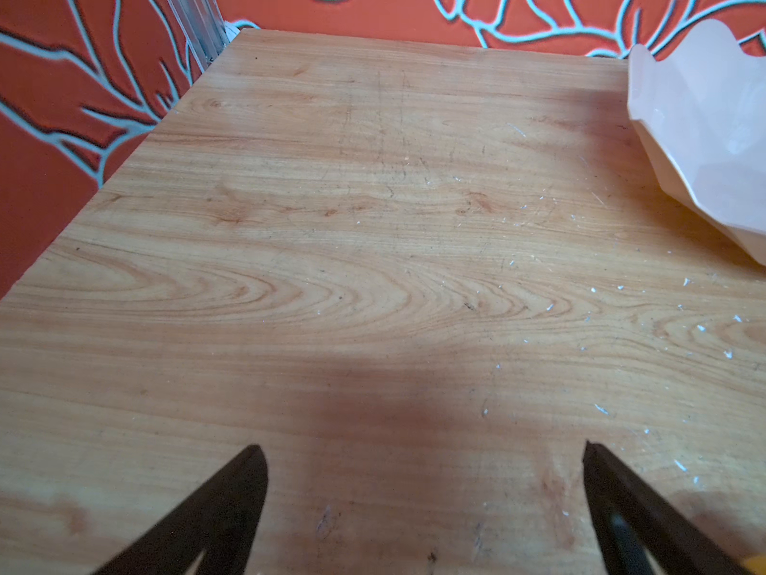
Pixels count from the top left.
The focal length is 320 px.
**Question:** How far must I push the gripper forward so the fingertips line up with the pale pink fruit bowl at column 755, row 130?
**Answer:** 9.3 in

**Question:** How much do the fingers need to go left or right to get in line with the pale pink fruit bowl?
**Answer:** 11.3 in right

**Question:** To center the gripper's aim on the pale pink fruit bowl, which vertical direction in the camera picture?
**Answer:** Up

